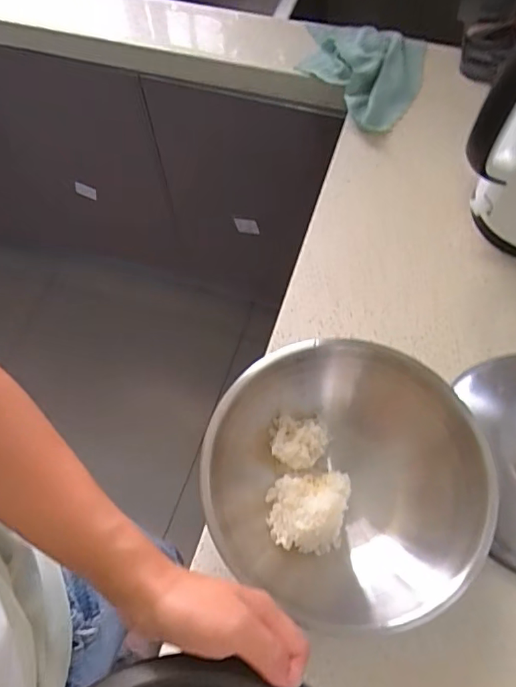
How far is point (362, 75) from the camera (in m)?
0.686
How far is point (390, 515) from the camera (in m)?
0.381
